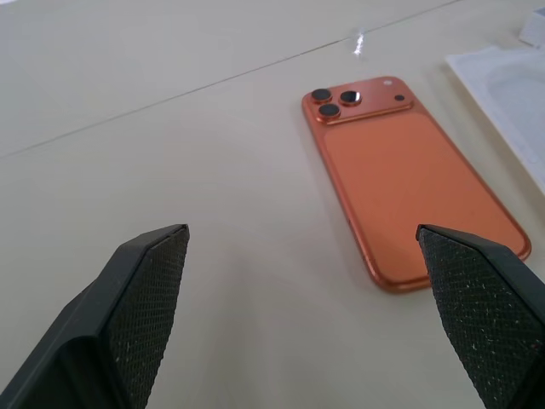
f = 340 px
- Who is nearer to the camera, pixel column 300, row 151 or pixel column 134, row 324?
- Pixel column 134, row 324
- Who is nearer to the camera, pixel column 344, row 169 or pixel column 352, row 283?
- Pixel column 352, row 283
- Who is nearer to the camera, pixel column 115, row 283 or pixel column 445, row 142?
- Pixel column 115, row 283
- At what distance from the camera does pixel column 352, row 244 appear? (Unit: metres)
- 0.167 m
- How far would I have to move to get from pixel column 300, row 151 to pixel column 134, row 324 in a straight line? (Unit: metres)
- 0.171 m
